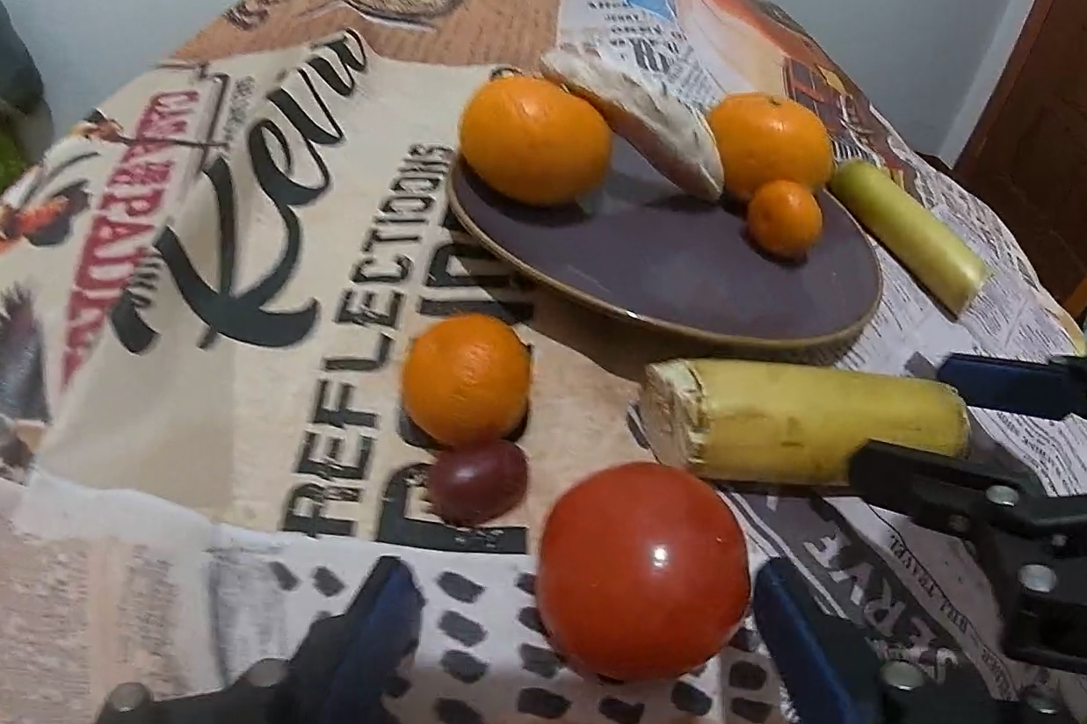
> Estimate the red tomato's real width, not how big it looks in the image. Answer in meters.
Around 0.046m, I'd say.
> How much jaw opening does the dark red grape require in meters?
I'd put it at 0.028m.
> Distance from camera: which is greater, the dark red grape or the red tomato?
The dark red grape, it's more distant.
